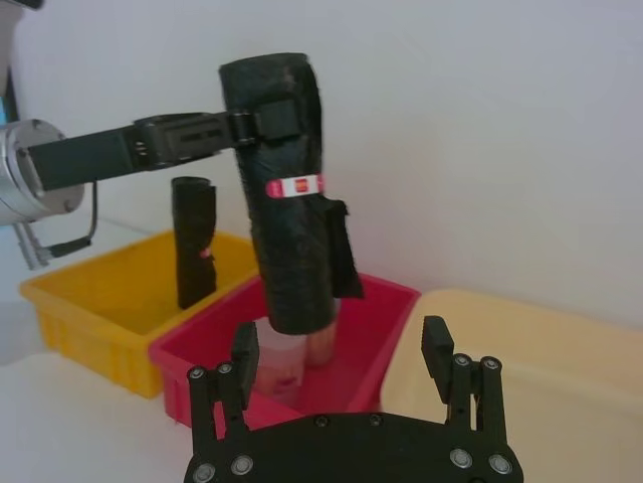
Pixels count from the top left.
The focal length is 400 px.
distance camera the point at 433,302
17.8 in
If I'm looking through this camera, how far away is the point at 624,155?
15.5 in
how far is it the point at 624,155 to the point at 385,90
10.1 in
